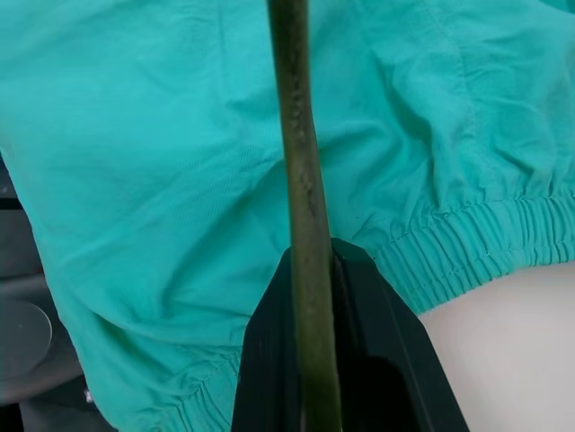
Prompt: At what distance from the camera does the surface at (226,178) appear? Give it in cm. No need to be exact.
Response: 11 cm

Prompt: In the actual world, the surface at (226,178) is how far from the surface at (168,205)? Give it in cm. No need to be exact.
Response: 2 cm

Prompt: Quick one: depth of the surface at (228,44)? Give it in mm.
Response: 125 mm

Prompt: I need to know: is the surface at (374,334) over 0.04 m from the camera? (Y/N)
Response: Y

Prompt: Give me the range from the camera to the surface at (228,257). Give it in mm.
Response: 115 mm

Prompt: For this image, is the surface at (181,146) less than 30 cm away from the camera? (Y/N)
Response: Y

